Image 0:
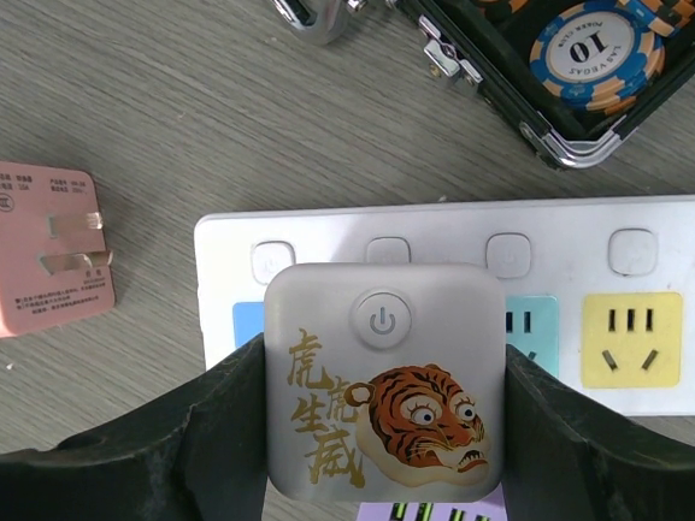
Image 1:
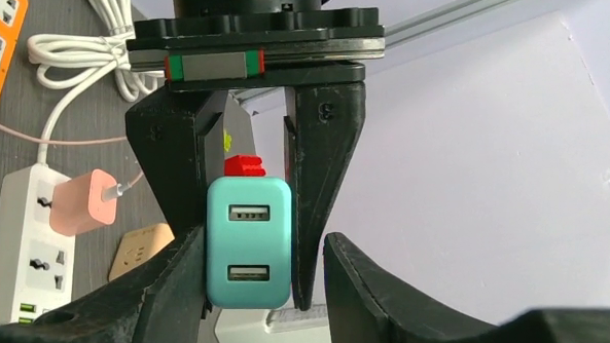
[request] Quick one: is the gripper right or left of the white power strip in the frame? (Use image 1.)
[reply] right
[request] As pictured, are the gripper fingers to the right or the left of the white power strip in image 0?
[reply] left
